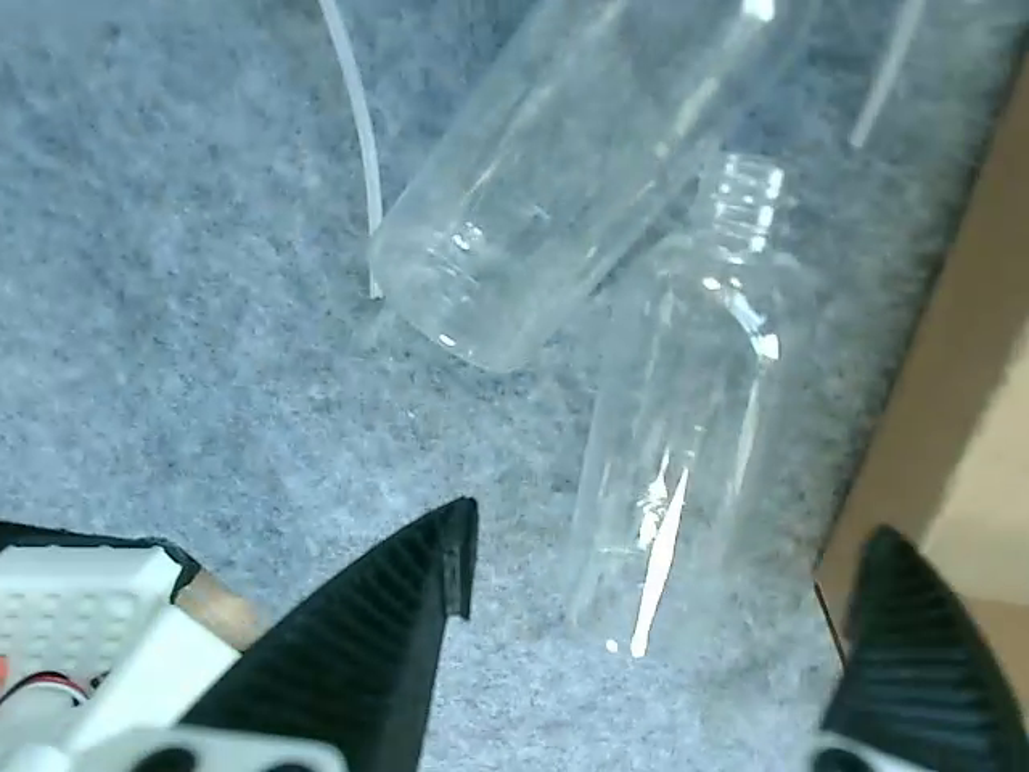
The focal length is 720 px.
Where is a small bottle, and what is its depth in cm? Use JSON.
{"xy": [705, 330], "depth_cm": 17.5}
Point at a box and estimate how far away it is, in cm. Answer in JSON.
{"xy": [944, 473], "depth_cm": 14.7}
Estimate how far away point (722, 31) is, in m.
0.149
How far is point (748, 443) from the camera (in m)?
0.187
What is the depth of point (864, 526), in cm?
17.6
